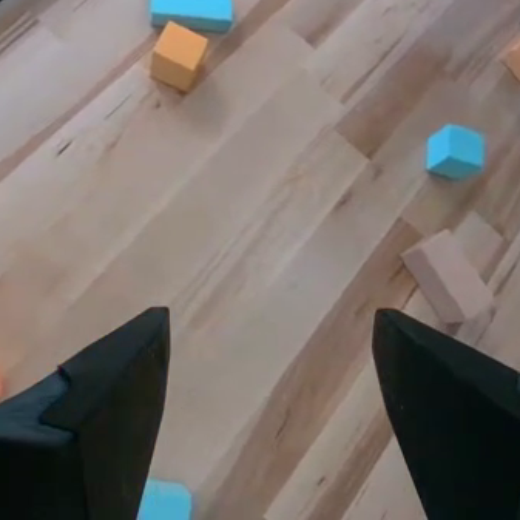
If y coordinates were measured upward from the bottom edge of the photo, which of the teal block at pixel (195, 5) or the plain tan block at pixel (455, 290) would have the smaller y?
the plain tan block

To open up the sideways distance to the teal block at pixel (195, 5), should the arm shift left or right as seen by the wrist camera?
right

If a box is put right beside the orange block at pixel (181, 47) on its left-hand side in the picture, is it horizontally closer to the plain tan block at pixel (455, 290) than the orange block at pixel (181, 47) is?
no

Which way would a fan aimed from the plain tan block at pixel (455, 290) at the teal block at pixel (195, 5) push the air, right or left as seen by the camera?
left

In the camera image, which side of the orange block at pixel (181, 47), right or left, is the one farther from the gripper?
left

